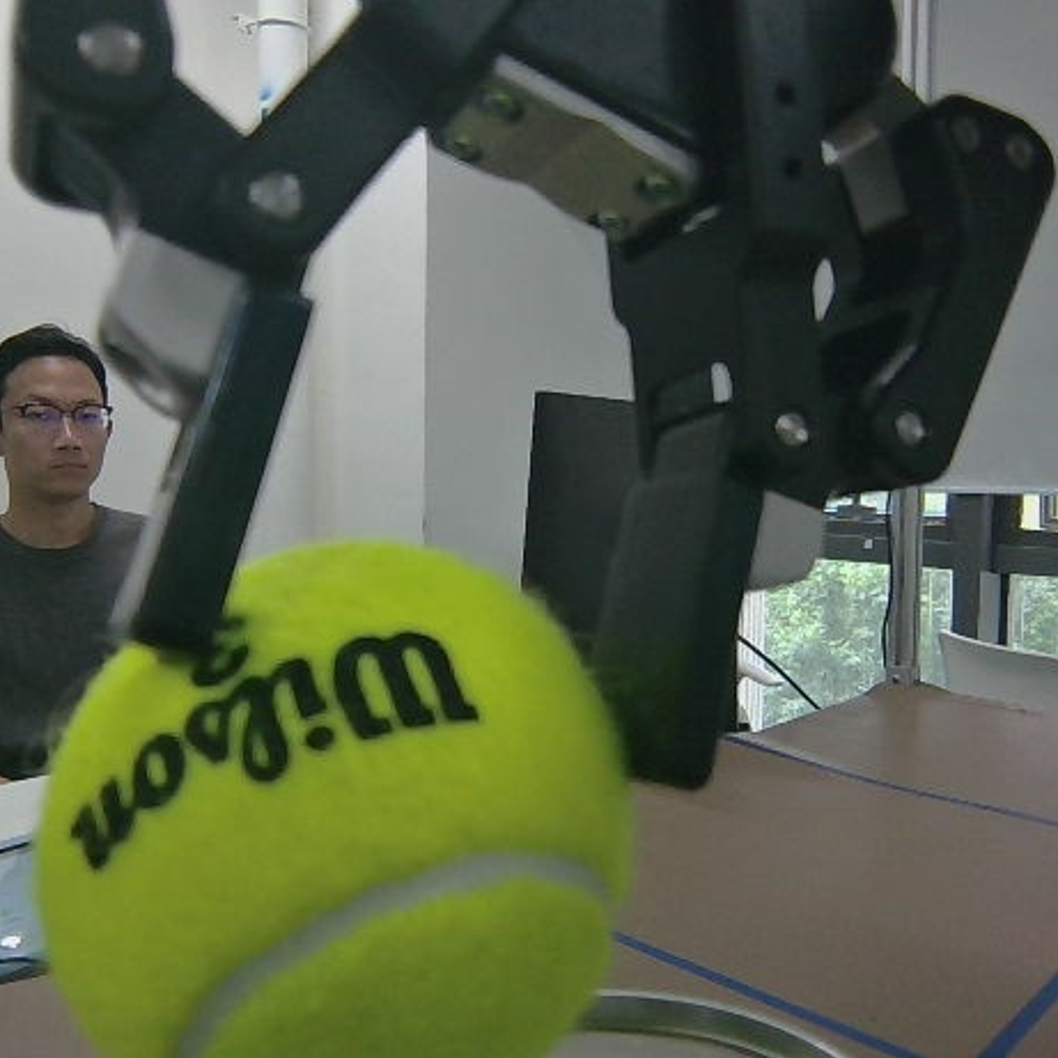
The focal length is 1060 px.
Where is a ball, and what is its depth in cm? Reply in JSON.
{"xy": [333, 841], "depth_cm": 9.3}
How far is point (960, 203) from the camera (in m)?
0.14
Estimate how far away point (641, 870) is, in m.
0.74
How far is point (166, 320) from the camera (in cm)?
10.1
